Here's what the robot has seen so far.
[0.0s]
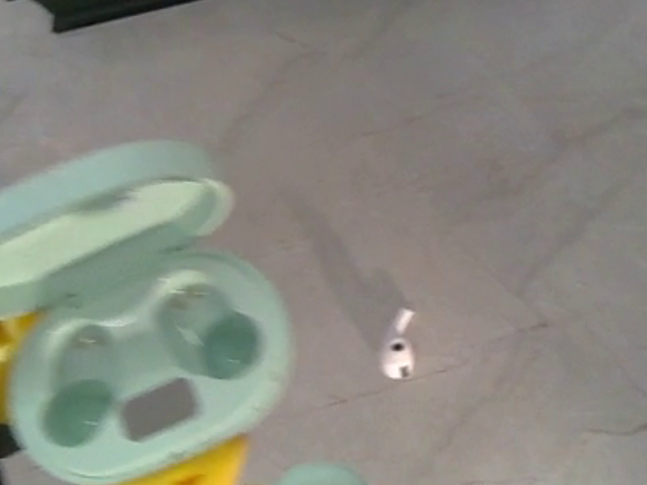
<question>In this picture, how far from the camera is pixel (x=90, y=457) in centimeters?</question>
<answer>around 13.2 centimetres</answer>
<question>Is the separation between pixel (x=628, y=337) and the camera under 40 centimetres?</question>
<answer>yep</answer>
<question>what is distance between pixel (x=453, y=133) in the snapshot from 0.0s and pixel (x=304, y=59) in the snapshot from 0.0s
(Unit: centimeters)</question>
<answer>around 9.5 centimetres</answer>
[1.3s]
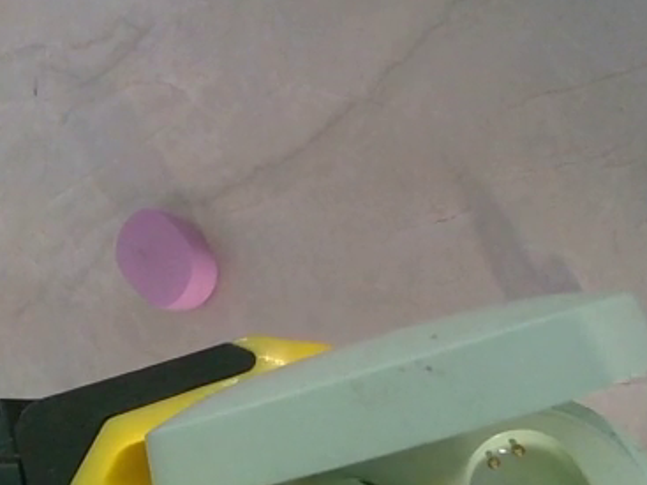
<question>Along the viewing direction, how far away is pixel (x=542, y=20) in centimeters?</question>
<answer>around 29.8 centimetres</answer>
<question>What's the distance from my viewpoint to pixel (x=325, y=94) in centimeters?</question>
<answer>around 34.6 centimetres</answer>
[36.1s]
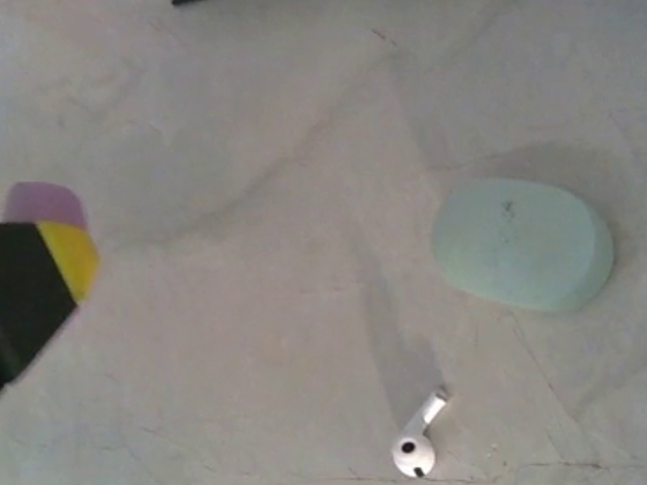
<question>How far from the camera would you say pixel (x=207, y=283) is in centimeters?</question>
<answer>around 36.4 centimetres</answer>
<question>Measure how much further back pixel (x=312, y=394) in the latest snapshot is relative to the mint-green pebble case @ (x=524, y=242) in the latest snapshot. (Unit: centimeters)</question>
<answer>around 8.0 centimetres</answer>
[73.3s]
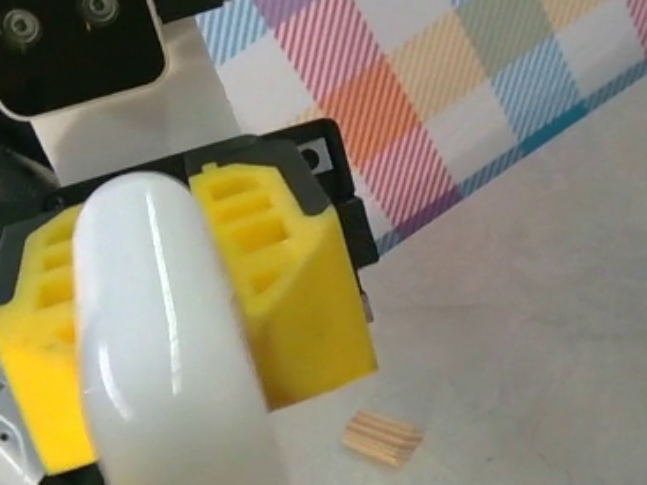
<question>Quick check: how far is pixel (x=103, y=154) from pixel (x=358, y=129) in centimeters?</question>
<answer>around 58.9 centimetres</answer>
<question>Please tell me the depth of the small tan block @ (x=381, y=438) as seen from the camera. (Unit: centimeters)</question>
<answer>around 51.2 centimetres</answer>
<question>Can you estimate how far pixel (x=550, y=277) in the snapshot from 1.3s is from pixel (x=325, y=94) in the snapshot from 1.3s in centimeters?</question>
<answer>around 14.3 centimetres</answer>
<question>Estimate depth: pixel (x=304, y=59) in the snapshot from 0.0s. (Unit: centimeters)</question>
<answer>around 37.0 centimetres</answer>
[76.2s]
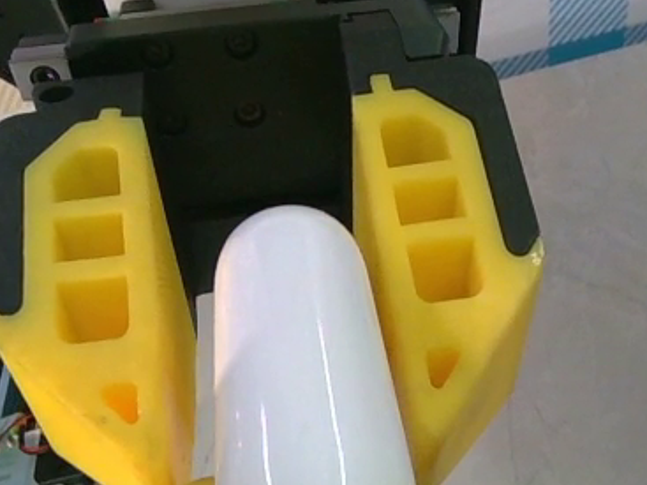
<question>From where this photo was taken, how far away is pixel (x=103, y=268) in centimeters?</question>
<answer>around 10.2 centimetres</answer>
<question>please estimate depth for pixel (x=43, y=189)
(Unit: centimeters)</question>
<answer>around 10.8 centimetres</answer>
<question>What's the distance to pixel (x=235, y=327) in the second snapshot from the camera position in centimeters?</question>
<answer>around 34.8 centimetres</answer>
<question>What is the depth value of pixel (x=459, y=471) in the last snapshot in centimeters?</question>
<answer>around 40.8 centimetres</answer>
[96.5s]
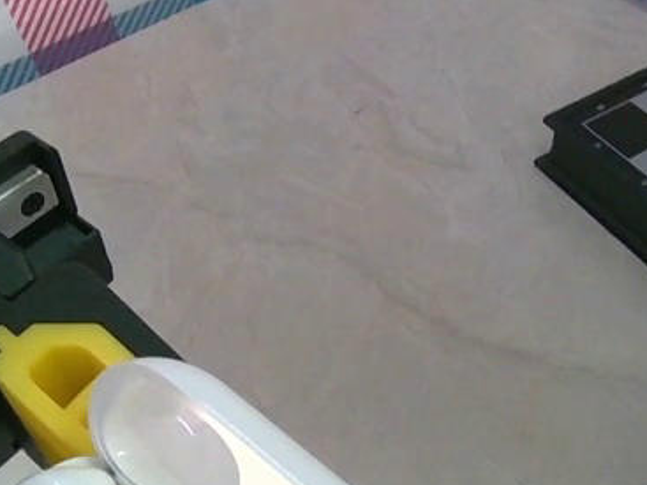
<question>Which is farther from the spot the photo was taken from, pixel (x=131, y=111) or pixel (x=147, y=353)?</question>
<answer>pixel (x=131, y=111)</answer>
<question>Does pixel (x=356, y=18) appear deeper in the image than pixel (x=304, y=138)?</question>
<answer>yep</answer>
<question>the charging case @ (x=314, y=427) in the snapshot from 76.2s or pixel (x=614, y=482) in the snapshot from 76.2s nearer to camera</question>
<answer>the charging case @ (x=314, y=427) in the snapshot from 76.2s</answer>
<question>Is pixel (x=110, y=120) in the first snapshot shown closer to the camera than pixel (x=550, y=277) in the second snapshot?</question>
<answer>nope</answer>
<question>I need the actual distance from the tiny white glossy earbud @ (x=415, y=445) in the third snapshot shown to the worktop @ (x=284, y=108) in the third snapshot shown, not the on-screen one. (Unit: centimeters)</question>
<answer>around 18.1 centimetres</answer>
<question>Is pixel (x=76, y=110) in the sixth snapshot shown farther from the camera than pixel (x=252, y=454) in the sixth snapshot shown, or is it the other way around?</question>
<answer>pixel (x=76, y=110) in the sixth snapshot shown</answer>
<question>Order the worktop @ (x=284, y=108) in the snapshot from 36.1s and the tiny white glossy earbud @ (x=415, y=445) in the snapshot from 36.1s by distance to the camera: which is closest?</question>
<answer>the tiny white glossy earbud</answer>
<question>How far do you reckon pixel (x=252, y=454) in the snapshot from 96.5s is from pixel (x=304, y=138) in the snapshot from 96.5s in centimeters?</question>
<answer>around 44.8 centimetres</answer>
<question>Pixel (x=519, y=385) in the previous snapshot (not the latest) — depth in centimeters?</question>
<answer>around 44.4 centimetres</answer>
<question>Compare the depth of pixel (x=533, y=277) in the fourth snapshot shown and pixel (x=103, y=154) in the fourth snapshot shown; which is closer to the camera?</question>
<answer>pixel (x=103, y=154) in the fourth snapshot shown</answer>
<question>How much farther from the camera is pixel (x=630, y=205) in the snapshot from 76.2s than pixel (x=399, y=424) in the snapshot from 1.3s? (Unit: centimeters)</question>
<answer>48.4 centimetres</answer>
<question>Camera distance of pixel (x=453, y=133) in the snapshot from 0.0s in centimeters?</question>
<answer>around 32.7 centimetres</answer>
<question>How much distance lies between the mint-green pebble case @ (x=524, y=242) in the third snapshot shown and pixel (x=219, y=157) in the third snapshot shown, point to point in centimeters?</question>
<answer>around 20.1 centimetres</answer>
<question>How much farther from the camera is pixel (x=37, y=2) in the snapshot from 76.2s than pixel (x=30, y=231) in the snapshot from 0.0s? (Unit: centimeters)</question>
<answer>9.1 centimetres</answer>
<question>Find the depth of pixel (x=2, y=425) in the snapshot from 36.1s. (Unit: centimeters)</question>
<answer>around 48.6 centimetres</answer>
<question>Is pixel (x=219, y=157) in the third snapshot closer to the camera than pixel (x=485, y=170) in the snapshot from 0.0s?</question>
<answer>nope</answer>
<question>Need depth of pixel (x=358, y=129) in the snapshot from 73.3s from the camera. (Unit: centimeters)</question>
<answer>around 76.1 centimetres</answer>
